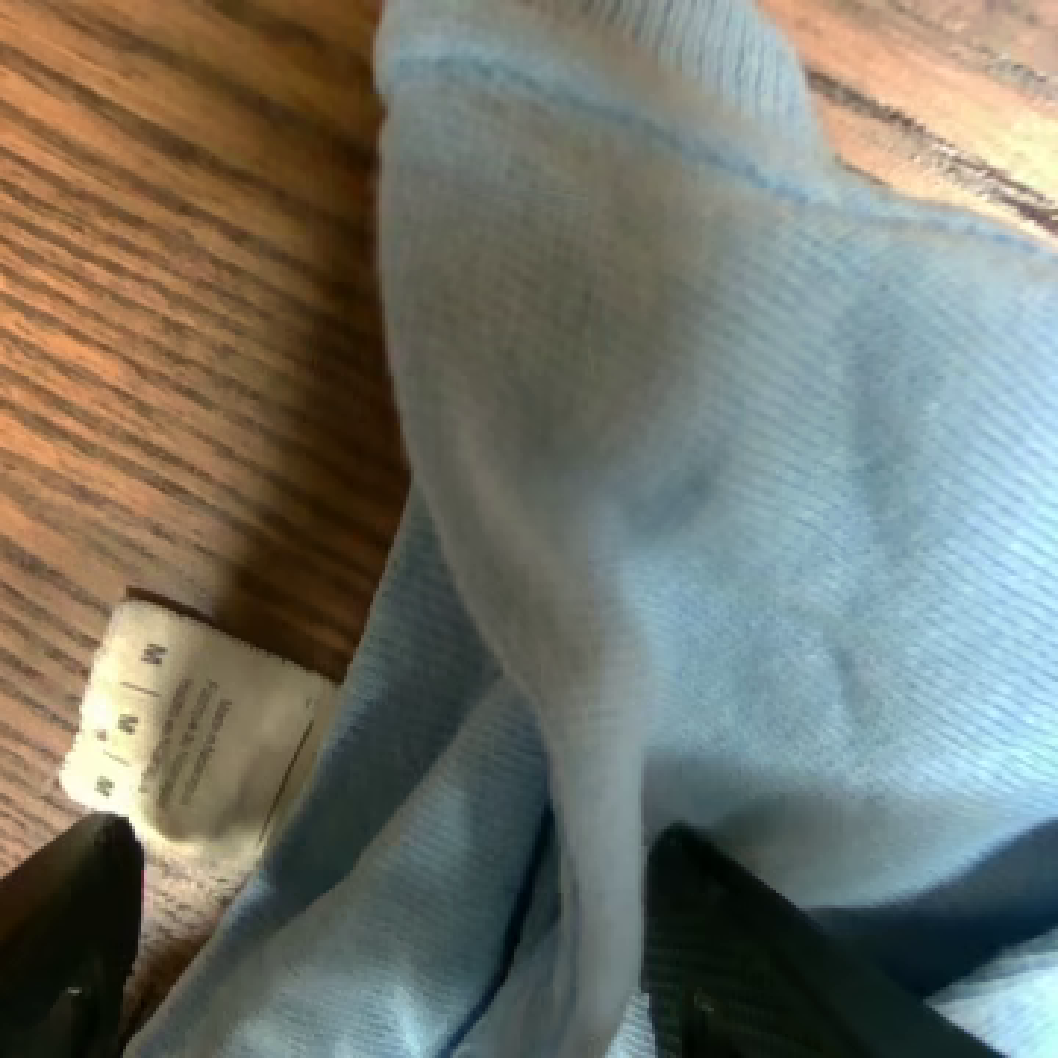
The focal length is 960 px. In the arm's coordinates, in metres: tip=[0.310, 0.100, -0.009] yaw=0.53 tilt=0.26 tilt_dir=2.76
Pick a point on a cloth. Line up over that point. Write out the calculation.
Cloth: pixel (865, 568)
Spot straight below the gripper: (393, 869)
Offset right in the image: about 0.039 m
Offset up in the image: about 0.034 m
Image right, in the arm's axes = (cos(yaw), sin(yaw)) = (cos(0.53), sin(0.53)) = (0.863, 0.506)
Image up, in the arm's axes = (-sin(yaw), cos(yaw)) = (-0.506, 0.863)
Move = offset right * image right + offset up * image up = 0.039 * (0.863, 0.506) + 0.034 * (-0.506, 0.863) = (0.016, 0.049) m
Goal = tip + move = (0.310, 0.100) + (0.016, 0.049) = (0.326, 0.149) m
Length of the move = sqrt(0.016^2 + 0.049^2) = 0.052 m
Lined up already (within 0.02 m)? 0.052 >= 0.02, so no
